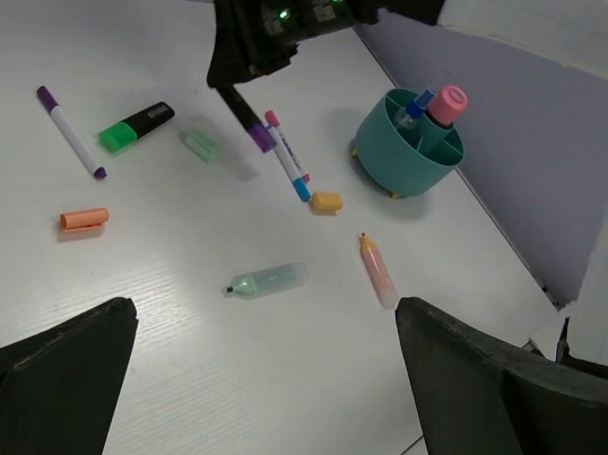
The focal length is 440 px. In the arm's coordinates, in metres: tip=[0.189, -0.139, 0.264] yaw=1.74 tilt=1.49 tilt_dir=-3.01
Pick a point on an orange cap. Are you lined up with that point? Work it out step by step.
Orange cap: at (77, 221)
Spot straight below the gripper: (126, 444)
Error right in the image ≈ -0.080 m
Error up in the image ≈ 0.178 m
Image right, in the arm's axes = (cos(yaw), sin(yaw)) = (cos(1.74), sin(1.74)) = (-0.168, 0.986)
Image up, in the arm's axes = (-sin(yaw), cos(yaw)) = (-0.986, -0.168)
Move = error right × image right + error up × image up = -0.080 × (-0.168, 0.986) + 0.178 × (-0.986, -0.168) = (-0.162, -0.109) m
New position = tip + move = (0.189, -0.139) + (-0.162, -0.109) = (0.027, -0.248) m
Length of the move = √((-0.162)² + (-0.109)²) = 0.195 m
Lined up (within 0.02 m)? 0.195 ≥ 0.02, so no
